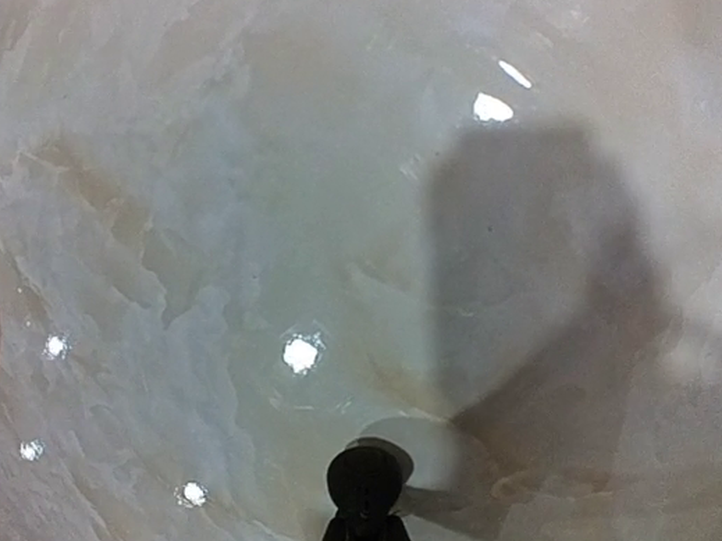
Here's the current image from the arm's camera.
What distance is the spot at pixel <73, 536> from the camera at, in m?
Roughly 0.159 m from the viewpoint.
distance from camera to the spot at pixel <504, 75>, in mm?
Approximately 79 mm.
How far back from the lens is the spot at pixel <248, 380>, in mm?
The depth is 108 mm.
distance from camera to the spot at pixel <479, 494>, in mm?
Roughly 95 mm from the viewpoint.
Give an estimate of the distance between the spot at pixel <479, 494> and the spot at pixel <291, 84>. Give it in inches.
My estimate is 3.8 in.
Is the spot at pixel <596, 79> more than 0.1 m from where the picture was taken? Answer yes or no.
No.
